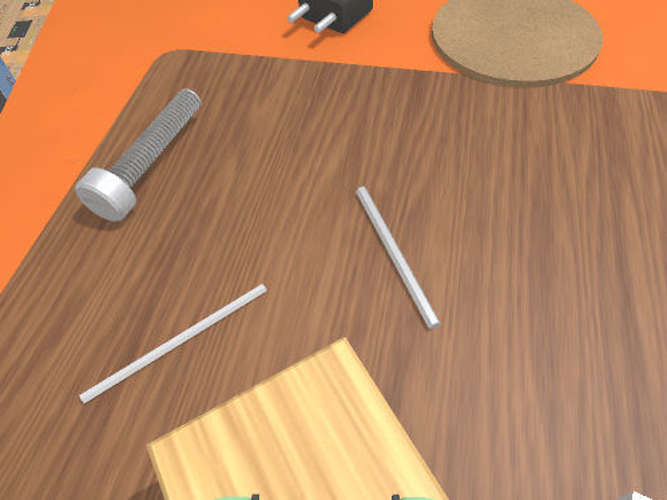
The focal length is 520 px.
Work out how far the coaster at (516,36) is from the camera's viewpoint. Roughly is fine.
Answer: 28 cm
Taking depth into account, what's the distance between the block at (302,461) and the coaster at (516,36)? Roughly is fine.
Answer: 25 cm
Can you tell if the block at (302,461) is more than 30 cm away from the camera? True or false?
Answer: False
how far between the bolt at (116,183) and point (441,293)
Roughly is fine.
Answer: 14 cm
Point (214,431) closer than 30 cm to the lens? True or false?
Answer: True
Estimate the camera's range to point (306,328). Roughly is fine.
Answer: 19 cm
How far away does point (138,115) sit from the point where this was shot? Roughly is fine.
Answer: 27 cm
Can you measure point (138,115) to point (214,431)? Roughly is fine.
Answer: 19 cm
